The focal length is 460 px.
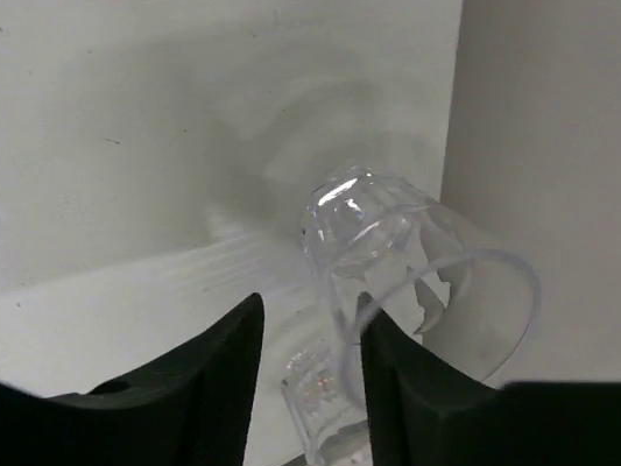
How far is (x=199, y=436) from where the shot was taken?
7.7 cm

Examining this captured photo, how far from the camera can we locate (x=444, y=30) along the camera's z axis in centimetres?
15.9

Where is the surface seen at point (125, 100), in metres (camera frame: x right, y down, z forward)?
(-0.049, -0.035, 0.124)

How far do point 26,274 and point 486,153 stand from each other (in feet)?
0.576

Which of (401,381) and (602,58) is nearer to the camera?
(401,381)

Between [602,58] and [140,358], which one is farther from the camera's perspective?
[140,358]

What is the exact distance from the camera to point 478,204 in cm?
20.8

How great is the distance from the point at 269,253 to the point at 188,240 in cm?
3.3

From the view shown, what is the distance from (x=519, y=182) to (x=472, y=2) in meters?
0.077

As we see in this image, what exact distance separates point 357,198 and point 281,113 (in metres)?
0.046

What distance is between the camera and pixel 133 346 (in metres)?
0.169

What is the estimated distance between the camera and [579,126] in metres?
0.166

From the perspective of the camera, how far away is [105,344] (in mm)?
162

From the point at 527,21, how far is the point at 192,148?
12.8 cm

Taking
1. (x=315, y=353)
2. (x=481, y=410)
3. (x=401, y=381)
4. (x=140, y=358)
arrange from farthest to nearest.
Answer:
(x=315, y=353) → (x=140, y=358) → (x=401, y=381) → (x=481, y=410)

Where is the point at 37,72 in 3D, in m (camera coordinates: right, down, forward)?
(-0.065, -0.038, 0.112)

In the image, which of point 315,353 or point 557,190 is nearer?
point 557,190

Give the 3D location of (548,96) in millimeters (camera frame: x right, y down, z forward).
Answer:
(91, -53, 172)

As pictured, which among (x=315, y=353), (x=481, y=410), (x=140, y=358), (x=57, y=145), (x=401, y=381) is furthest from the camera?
(x=315, y=353)

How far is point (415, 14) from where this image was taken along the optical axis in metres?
0.150

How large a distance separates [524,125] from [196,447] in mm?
172

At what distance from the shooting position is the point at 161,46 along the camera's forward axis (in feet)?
0.397

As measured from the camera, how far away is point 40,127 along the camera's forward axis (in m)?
0.118
